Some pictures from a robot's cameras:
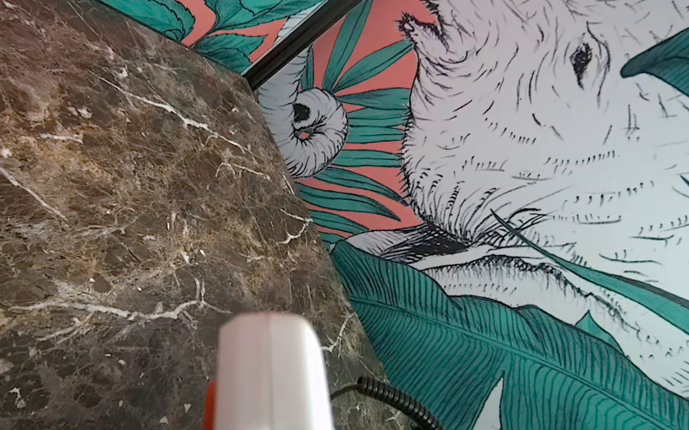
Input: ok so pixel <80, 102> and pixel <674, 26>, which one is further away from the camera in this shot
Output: pixel <674, 26>
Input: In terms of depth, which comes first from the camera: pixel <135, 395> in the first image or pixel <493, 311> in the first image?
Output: pixel <135, 395> in the first image
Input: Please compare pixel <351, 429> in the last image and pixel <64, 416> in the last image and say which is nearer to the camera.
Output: pixel <64, 416> in the last image
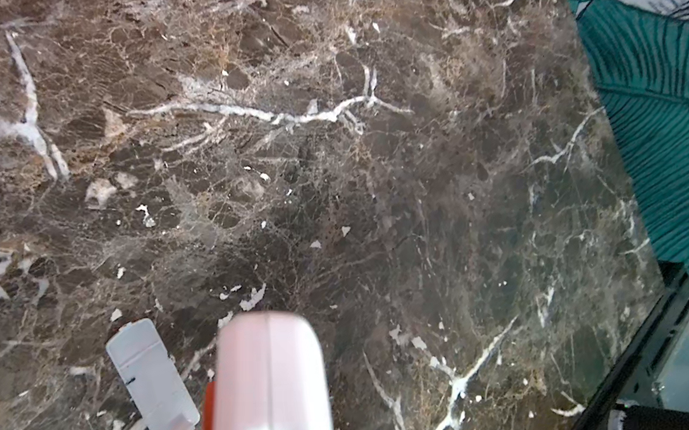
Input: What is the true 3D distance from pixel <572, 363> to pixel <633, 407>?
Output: 7.0 centimetres
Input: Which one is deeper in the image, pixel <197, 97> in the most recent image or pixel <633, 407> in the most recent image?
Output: pixel <633, 407> in the most recent image
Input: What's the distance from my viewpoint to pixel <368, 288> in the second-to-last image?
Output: 84.2 centimetres
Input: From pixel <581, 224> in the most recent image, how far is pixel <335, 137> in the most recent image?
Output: 34.1 centimetres
